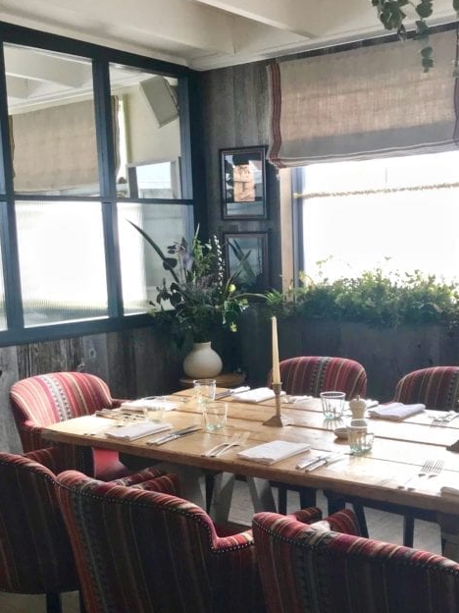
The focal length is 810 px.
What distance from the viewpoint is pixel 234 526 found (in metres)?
2.79

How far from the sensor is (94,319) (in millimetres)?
5340

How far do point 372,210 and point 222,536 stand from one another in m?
3.12

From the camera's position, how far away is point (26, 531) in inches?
96.5

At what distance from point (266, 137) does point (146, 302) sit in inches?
55.0

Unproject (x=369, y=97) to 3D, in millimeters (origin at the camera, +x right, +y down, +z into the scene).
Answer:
(852, -1262, 5048)

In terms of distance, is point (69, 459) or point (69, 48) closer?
point (69, 459)

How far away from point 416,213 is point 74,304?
223 cm

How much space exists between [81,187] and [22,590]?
3.32 meters

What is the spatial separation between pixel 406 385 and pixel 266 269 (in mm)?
2144

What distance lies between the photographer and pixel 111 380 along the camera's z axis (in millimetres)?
5407

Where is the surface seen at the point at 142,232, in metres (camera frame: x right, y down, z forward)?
(-0.59, -0.50, 5.59)

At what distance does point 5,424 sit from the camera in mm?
4815

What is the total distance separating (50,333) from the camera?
5.01 metres

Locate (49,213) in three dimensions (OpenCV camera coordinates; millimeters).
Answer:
(-1098, -560, 5052)

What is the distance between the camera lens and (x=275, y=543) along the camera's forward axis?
173cm

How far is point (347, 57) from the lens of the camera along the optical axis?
5.13 metres

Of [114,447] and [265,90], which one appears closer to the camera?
[114,447]

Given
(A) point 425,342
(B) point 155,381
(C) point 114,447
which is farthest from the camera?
(B) point 155,381

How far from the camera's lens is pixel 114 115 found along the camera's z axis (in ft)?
18.4

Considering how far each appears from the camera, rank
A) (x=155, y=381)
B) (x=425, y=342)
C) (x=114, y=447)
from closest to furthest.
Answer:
(x=114, y=447) < (x=425, y=342) < (x=155, y=381)

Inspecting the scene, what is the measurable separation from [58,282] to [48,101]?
1.20 metres
